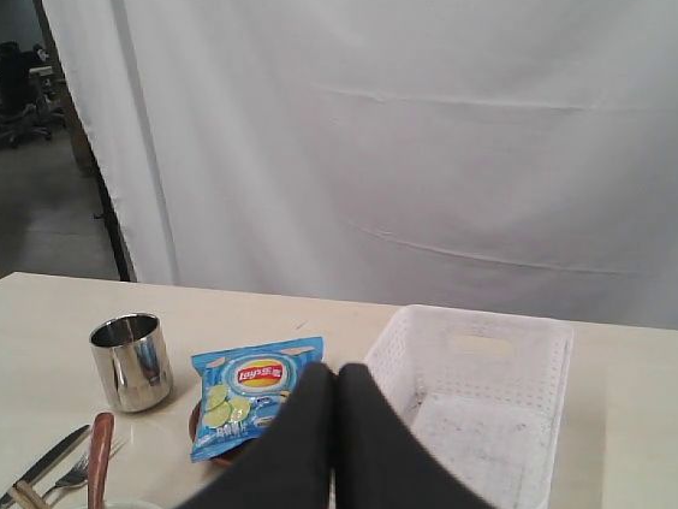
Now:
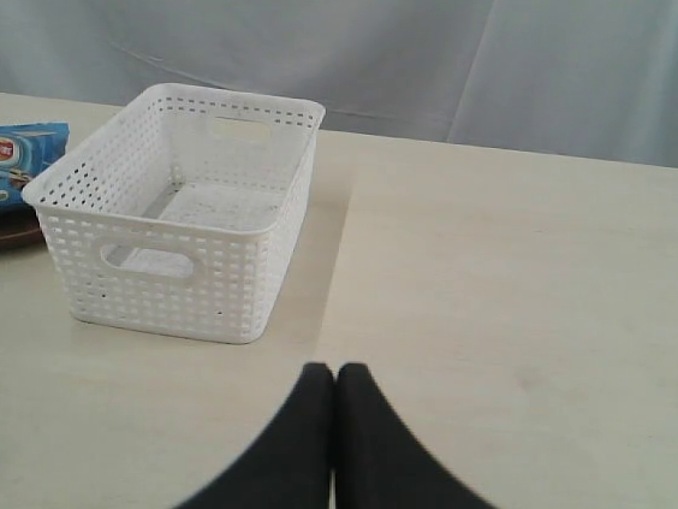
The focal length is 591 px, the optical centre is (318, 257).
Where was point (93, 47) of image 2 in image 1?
[330, 227]
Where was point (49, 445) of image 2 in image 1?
out of view
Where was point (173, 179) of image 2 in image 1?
[416, 390]
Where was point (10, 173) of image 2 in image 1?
[280, 397]
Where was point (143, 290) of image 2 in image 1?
out of view
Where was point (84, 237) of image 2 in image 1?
hidden
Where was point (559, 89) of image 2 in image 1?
out of view
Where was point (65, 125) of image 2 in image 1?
[320, 339]
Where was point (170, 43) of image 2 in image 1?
[397, 219]
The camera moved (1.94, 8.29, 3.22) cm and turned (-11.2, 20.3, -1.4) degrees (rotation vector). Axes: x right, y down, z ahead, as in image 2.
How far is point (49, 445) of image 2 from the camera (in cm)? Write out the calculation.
Same point in image 1: out of view, so can't triangulate
Depth ~ 30.6 cm
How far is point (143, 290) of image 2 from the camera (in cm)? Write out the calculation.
Same point in image 1: out of view, so can't triangulate
Depth ~ 35.6 cm
